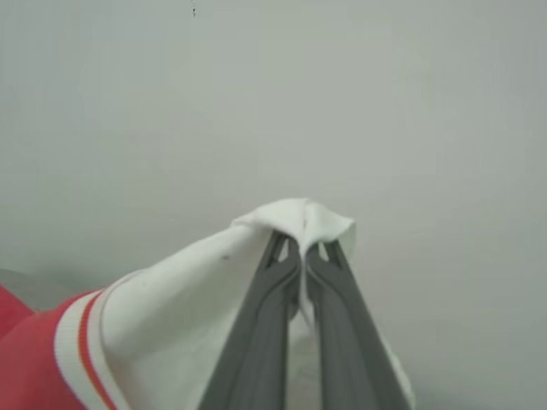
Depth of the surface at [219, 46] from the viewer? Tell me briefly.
515 millimeters, roughly.
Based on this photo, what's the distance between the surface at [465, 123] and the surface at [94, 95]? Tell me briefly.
Just about 626 millimeters.
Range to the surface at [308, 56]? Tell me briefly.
471 millimeters.
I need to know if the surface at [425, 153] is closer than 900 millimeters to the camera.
yes
